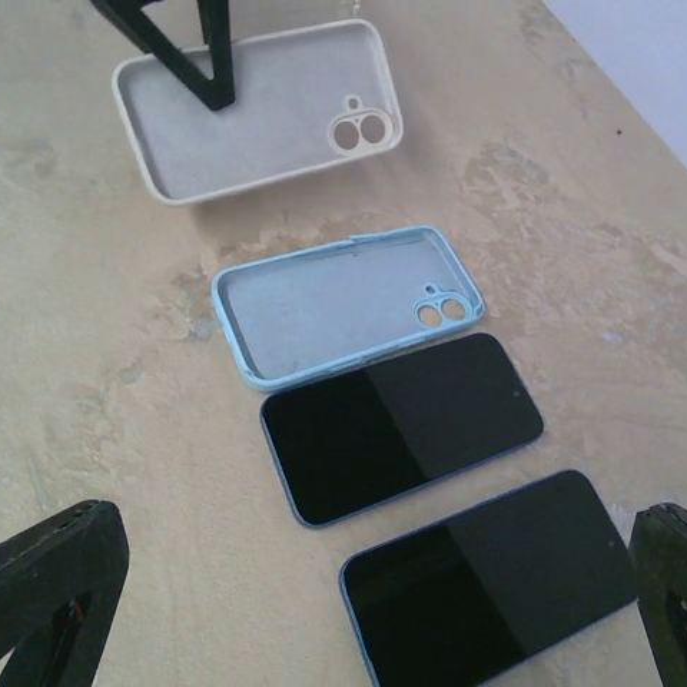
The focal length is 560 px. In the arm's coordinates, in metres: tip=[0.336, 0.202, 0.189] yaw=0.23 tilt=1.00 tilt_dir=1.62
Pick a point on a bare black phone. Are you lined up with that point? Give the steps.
Bare black phone: pixel (359, 437)
Going straight down, the gripper lands at: (268, 609)
Offset right in the image ≈ 0.037 m
Offset up in the image ≈ 0.081 m
Image right, in the arm's axes = (cos(yaw), sin(yaw)) = (cos(0.23), sin(0.23)) = (0.974, 0.228)
Image up, in the arm's axes = (-sin(yaw), cos(yaw)) = (-0.228, 0.974)
Move = offset right × image right + offset up × image up = 0.037 × (0.974, 0.228) + 0.081 × (-0.228, 0.974) = (0.018, 0.087) m
Target = tip + move = (0.336, 0.202) + (0.018, 0.087) = (0.354, 0.289) m
Distance to move = √(0.018² + 0.087²) = 0.089 m
Lined up (within 0.02 m)? 0.089 ≥ 0.02, so no
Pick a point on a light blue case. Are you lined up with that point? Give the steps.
Light blue case: pixel (311, 314)
Going straight down, the gripper lands at: (268, 609)
Offset right in the image ≈ 0.008 m
Offset up in the image ≈ 0.151 m
Image right, in the arm's axes = (cos(yaw), sin(yaw)) = (cos(0.23), sin(0.23)) = (0.974, 0.228)
Image up, in the arm's axes = (-sin(yaw), cos(yaw)) = (-0.228, 0.974)
Move = offset right × image right + offset up × image up = 0.008 × (0.974, 0.228) + 0.151 × (-0.228, 0.974) = (-0.027, 0.149) m
Target = tip + move = (0.336, 0.202) + (-0.027, 0.149) = (0.309, 0.351) m
Distance to move = √((-0.027)² + 0.149²) = 0.151 m
Lined up (within 0.02 m)? 0.151 ≥ 0.02, so no
